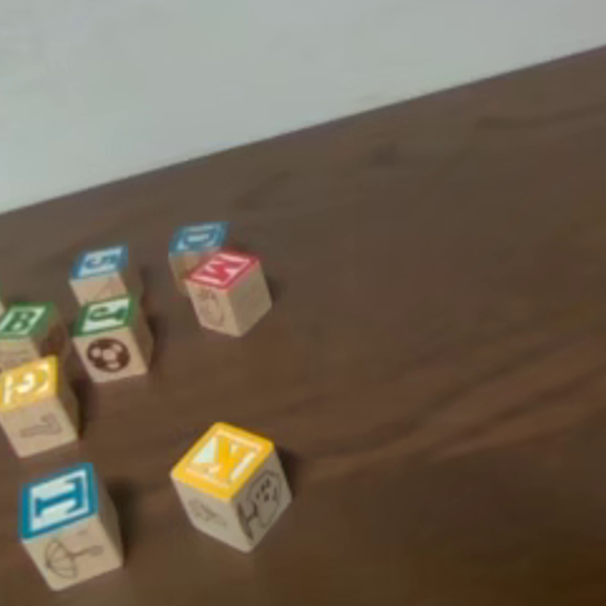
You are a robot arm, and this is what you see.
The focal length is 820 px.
**Question:** how wide is the cube at (230, 476), more than 0.1 m? (Y/N)
**Answer:** N

